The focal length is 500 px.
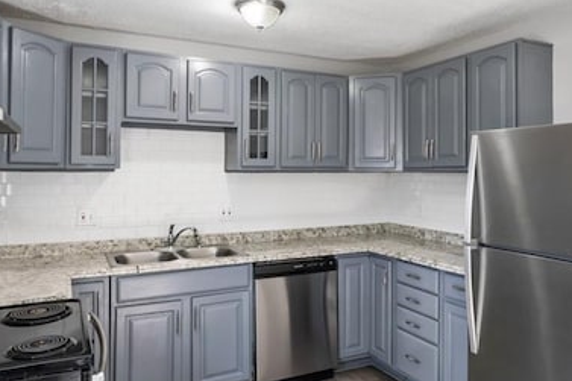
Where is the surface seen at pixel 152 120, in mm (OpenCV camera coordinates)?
(-880, -468, 3382)

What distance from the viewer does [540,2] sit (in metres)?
2.72

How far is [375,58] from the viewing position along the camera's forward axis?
14.1 feet

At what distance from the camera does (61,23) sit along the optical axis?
3422 millimetres

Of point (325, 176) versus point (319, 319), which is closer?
point (319, 319)

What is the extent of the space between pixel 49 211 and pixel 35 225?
0.38 ft

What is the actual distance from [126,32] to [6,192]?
1.34 m

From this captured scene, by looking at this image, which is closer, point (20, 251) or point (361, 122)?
point (20, 251)

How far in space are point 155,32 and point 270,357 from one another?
241 centimetres

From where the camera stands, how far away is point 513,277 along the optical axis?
2.17 metres

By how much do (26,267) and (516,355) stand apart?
8.98 ft

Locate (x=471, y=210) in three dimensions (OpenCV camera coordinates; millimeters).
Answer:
(920, 97, 2389)

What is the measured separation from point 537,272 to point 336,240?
216cm

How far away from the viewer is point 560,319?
1975mm

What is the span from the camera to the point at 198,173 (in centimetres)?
383

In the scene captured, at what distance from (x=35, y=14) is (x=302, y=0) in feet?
5.65

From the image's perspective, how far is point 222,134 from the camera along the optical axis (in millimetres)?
3899

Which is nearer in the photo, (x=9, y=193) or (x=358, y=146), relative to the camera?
(x=9, y=193)

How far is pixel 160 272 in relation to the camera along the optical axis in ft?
10.0

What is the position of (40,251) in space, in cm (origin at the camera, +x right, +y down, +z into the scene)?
(-160, 40, 339)

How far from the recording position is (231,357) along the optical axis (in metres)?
3.31
